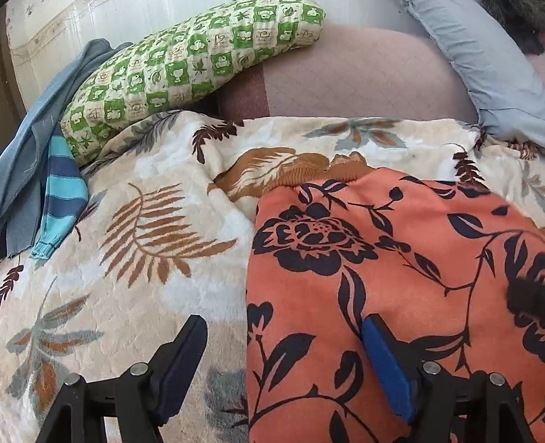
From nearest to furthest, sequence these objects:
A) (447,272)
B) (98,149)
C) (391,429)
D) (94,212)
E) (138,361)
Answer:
1. (391,429)
2. (447,272)
3. (138,361)
4. (94,212)
5. (98,149)

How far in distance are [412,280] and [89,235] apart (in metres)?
0.324

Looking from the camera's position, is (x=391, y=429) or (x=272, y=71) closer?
(x=391, y=429)

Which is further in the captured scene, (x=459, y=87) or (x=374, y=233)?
(x=459, y=87)

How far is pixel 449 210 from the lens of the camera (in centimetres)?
15.3

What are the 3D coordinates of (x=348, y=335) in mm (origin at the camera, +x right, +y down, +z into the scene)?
(35, 51, 101)

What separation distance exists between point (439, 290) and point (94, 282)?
281 mm

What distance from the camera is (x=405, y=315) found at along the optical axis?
0.105 meters

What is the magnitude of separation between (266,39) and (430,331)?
43.7cm

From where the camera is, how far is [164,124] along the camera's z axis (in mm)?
361

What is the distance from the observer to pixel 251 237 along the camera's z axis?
0.679ft

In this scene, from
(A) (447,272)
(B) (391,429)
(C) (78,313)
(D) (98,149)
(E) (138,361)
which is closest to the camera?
(B) (391,429)

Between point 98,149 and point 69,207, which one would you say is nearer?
point 69,207

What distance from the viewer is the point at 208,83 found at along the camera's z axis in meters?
0.370

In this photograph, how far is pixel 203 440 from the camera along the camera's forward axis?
101 millimetres

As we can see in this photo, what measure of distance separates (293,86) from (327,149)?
0.598 feet

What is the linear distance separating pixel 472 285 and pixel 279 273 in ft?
0.374

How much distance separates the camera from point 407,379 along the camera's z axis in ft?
0.194

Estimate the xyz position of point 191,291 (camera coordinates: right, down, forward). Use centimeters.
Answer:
(-6.4, 5.4, 18.4)

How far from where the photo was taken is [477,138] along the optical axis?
11.81 inches

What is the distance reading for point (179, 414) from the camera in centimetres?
11.3

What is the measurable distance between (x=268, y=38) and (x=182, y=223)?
329mm

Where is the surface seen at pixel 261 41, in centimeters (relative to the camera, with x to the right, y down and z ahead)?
(-2.1, -30.1, 33.6)
